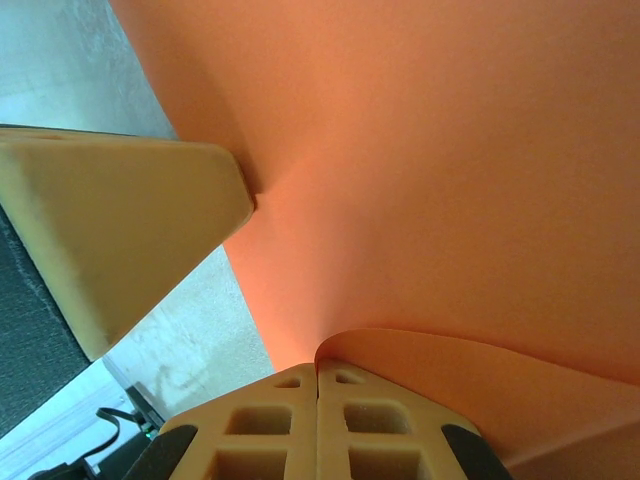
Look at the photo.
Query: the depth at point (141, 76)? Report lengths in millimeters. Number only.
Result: 100
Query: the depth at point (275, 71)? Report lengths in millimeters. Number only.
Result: 65
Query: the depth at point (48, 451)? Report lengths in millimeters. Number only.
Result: 624
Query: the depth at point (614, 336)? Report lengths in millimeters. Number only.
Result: 44
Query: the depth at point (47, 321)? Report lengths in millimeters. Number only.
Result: 58
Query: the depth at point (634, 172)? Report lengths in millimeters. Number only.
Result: 36
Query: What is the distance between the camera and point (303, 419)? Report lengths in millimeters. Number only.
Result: 65
